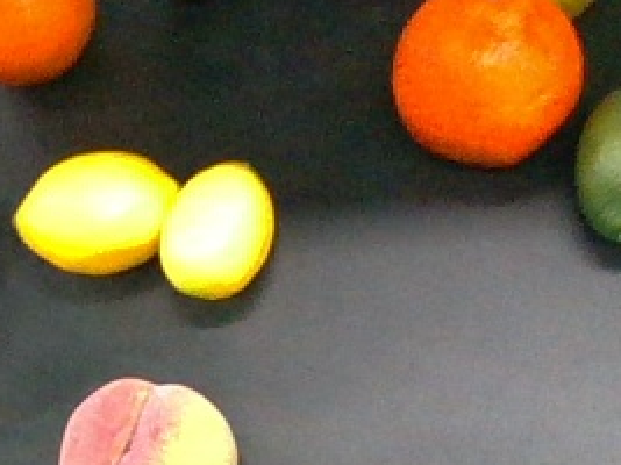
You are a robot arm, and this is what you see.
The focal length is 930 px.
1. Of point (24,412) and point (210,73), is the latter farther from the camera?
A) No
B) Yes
B
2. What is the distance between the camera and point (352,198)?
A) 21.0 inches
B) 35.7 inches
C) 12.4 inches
A
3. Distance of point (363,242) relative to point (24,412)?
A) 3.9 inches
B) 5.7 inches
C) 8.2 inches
C
